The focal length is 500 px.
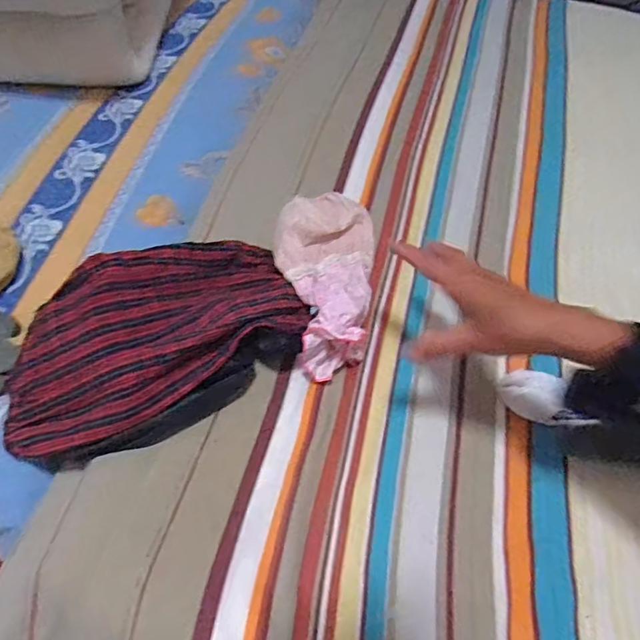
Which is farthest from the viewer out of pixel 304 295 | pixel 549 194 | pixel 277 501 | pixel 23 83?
pixel 23 83

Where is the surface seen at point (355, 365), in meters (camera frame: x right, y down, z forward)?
(0.038, 0.048, 0.531)

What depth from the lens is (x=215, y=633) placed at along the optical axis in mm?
381

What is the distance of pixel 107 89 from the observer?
2.646ft

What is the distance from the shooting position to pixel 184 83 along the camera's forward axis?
0.83 meters

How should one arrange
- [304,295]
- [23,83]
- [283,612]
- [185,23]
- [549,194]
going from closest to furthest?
[283,612], [304,295], [549,194], [23,83], [185,23]

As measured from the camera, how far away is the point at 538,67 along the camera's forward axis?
2.727ft

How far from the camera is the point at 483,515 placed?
455 mm

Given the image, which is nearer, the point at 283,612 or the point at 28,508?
the point at 283,612

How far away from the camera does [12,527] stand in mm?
478

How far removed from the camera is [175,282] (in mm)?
488

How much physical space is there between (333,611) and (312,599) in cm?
2.0

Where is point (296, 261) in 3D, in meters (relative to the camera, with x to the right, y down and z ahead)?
(-0.026, -0.064, 0.547)

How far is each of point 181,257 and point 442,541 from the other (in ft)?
1.21

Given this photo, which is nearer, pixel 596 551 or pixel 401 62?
pixel 596 551

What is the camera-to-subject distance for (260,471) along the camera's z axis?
18.58 inches

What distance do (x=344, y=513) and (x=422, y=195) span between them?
16.52 inches

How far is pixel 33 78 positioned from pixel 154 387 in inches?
26.39

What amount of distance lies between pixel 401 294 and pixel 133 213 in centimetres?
37.1

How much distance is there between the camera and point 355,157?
0.69 meters

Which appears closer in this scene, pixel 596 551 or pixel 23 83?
pixel 596 551

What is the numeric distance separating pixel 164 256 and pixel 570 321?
371mm

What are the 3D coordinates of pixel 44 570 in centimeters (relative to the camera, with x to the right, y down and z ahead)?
(-22.5, 20.4, 40.4)
